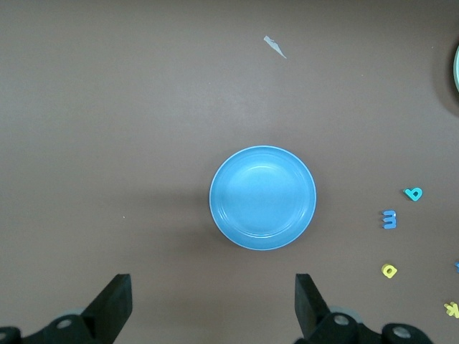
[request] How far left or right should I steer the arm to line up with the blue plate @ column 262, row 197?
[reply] Right by 6.8 centimeters.
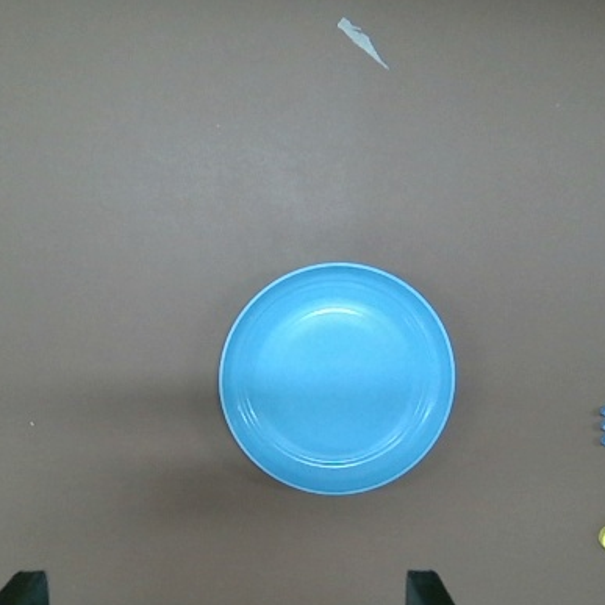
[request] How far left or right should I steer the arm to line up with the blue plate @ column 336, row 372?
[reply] Right by 7.0 centimeters.
